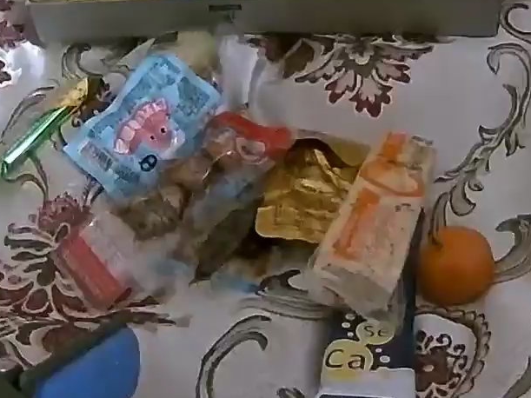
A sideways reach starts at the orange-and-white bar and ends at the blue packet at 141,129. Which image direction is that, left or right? left
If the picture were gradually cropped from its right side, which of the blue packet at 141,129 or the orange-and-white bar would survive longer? the blue packet
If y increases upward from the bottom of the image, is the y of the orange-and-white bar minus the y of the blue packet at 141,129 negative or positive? negative
